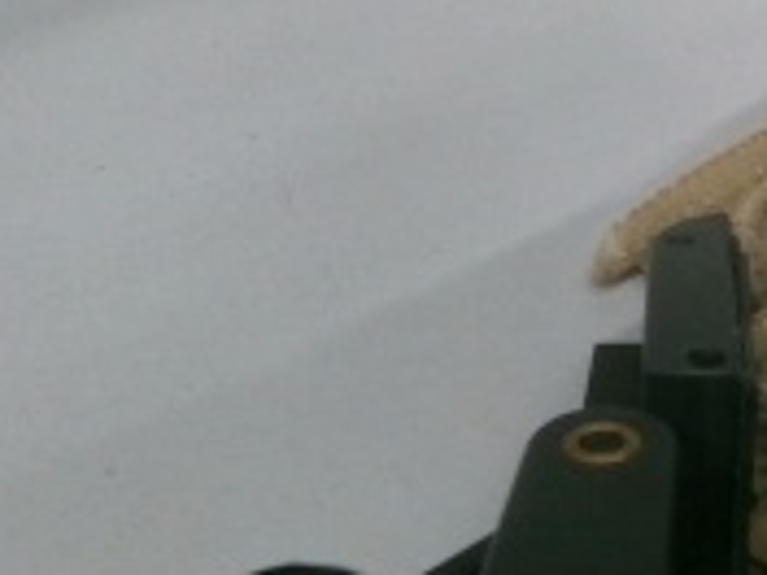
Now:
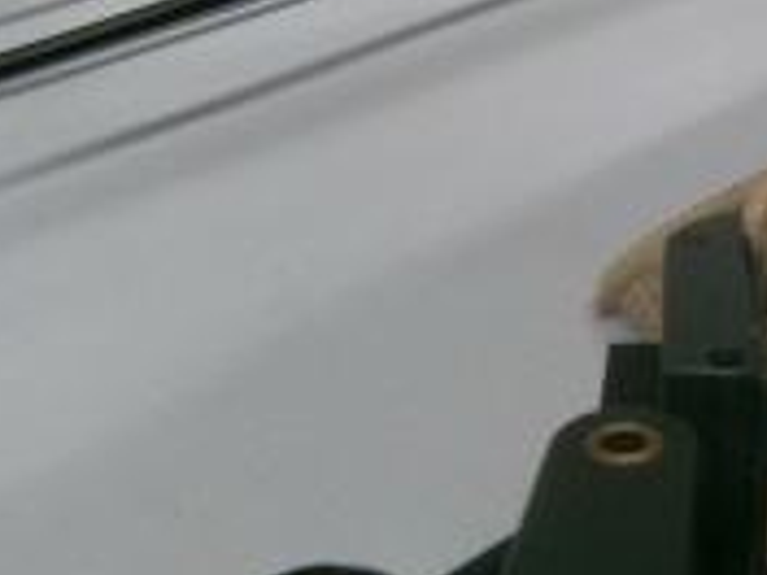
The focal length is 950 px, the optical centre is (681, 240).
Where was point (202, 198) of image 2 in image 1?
[140, 31]
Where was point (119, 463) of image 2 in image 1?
[20, 402]
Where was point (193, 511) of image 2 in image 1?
[122, 473]
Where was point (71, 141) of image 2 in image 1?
out of view
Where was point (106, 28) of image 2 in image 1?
out of view
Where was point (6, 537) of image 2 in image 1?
out of view
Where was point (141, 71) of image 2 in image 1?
out of view
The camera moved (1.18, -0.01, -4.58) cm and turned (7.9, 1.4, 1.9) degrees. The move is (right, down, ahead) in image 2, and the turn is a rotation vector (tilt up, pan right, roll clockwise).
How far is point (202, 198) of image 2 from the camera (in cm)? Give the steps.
Same point in image 1: (140, 31)
Lens distortion: small
Without the rotation = (140, 31) rotated by (-7.9, -1.4, -1.9) degrees = (115, 181)
Parallax in x = 115 - 202 = -87 px
Pixels from centre = 115 - 681 = -566 px
Depth = (focal length * move right - pixels from centre * move ahead) / parallax = (950 * 1.18 - (-566) * (-4.58)) / (-87) = (1121 - 2592.28) / (-87) = -1471.28 / (-87) = 16.9 cm
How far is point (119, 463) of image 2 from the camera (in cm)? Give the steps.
Same point in image 1: (20, 402)
Lens distortion: too large to triangulate
Estimated depth ~ 14.2 cm
